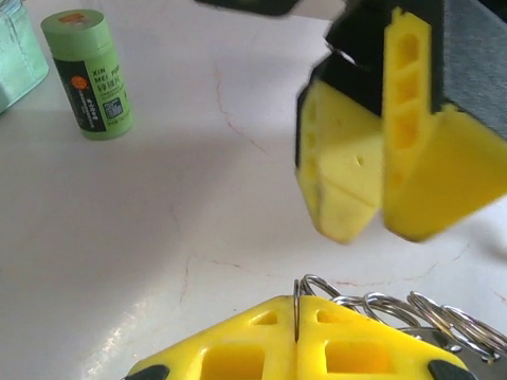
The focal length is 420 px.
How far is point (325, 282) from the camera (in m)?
0.28
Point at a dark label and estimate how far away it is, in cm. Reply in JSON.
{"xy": [73, 72], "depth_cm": 34.4}
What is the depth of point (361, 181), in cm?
16.6
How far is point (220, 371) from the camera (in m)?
0.07
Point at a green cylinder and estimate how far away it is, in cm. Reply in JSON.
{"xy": [77, 35], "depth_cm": 32.6}
